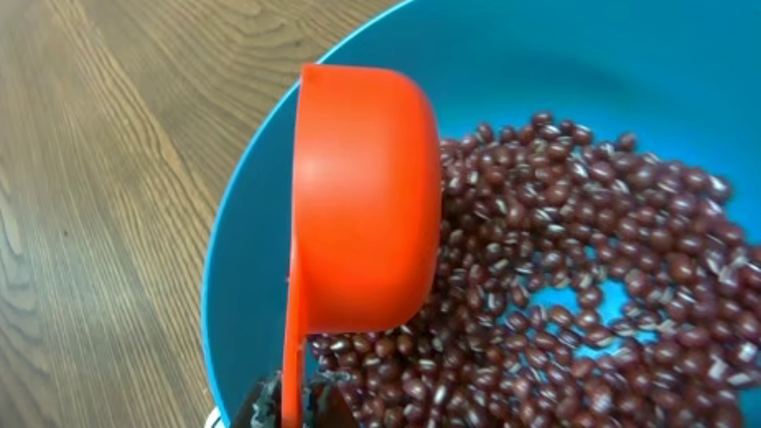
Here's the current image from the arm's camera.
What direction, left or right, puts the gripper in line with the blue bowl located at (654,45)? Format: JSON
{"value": "right"}
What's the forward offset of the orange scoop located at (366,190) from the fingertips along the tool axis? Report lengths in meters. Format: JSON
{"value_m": 0.021}
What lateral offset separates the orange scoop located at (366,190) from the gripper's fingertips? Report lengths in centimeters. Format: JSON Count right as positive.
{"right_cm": 1.1}
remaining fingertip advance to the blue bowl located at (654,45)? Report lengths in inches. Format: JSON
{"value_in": 3.4}
